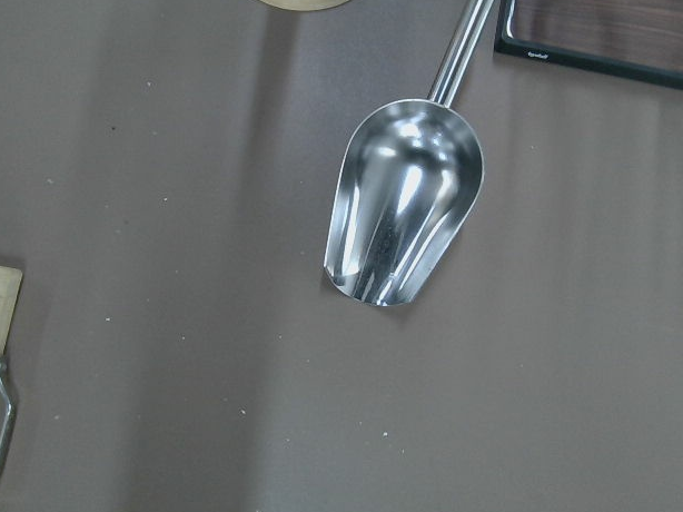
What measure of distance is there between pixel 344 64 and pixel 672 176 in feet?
0.903

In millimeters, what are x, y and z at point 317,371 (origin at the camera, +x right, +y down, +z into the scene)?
(-17, 84, 375)

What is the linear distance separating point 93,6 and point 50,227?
0.578ft

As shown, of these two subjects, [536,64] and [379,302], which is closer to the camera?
[379,302]

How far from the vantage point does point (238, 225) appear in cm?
38.4

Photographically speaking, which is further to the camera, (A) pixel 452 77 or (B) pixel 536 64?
(B) pixel 536 64

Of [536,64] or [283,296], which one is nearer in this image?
[283,296]

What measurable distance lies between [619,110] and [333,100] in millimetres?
230

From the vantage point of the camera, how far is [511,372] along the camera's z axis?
0.381 meters

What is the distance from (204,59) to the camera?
398 millimetres

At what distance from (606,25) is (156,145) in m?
0.367

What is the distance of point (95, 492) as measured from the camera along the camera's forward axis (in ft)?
1.175

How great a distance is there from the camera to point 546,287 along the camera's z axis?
390mm

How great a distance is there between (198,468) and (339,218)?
20.1 centimetres

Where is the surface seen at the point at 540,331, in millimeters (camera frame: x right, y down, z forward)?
(149, 56, 386)

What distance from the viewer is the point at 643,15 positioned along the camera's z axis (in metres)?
0.410

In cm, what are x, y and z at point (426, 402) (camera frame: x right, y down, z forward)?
(6.2, 10.7, 37.6)

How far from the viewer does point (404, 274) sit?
367mm

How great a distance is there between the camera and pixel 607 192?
401 millimetres

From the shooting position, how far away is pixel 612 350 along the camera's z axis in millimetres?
387

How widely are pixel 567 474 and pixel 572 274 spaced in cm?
14.7
